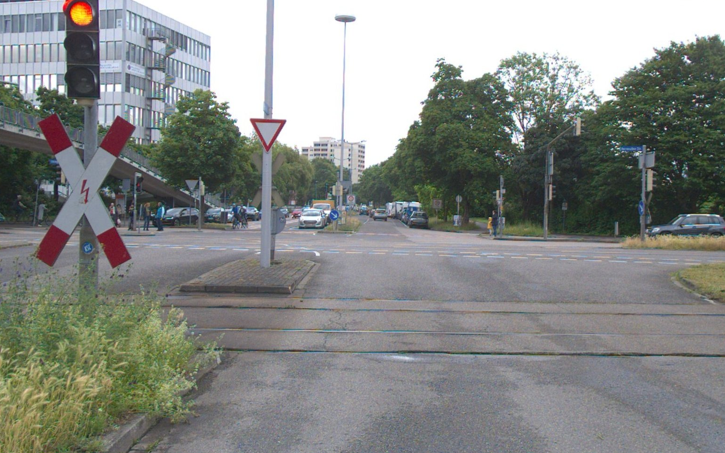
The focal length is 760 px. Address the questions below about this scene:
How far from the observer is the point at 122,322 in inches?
223

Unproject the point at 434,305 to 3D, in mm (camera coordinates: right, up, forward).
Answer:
(1187, -1233, 12499)

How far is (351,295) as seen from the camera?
13621 mm

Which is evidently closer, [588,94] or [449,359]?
[449,359]

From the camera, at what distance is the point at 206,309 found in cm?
1126

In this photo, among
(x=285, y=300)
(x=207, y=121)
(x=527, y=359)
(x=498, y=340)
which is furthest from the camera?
(x=207, y=121)

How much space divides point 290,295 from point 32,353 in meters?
7.85

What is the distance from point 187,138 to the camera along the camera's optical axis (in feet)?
164

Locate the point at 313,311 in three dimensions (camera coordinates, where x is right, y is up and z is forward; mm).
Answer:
(-725, -1207, 11404)

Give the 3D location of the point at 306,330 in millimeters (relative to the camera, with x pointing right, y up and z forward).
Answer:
(-701, -1258, 9616)

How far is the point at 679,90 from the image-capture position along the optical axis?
5215 cm

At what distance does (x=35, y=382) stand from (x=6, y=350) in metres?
0.73

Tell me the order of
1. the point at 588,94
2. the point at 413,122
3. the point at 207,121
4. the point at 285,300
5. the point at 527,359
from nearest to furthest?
the point at 527,359 → the point at 285,300 → the point at 207,121 → the point at 588,94 → the point at 413,122

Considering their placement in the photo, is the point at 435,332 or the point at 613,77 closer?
the point at 435,332

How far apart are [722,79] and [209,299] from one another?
49.5m

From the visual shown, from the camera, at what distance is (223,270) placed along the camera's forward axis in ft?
53.1

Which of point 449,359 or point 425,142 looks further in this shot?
point 425,142

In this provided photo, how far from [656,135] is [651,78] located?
415cm

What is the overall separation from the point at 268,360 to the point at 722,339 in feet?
18.9

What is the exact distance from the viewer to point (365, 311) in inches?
449

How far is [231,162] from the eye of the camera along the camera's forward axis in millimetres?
51552

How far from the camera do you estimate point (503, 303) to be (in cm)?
1286

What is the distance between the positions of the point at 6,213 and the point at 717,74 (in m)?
55.2
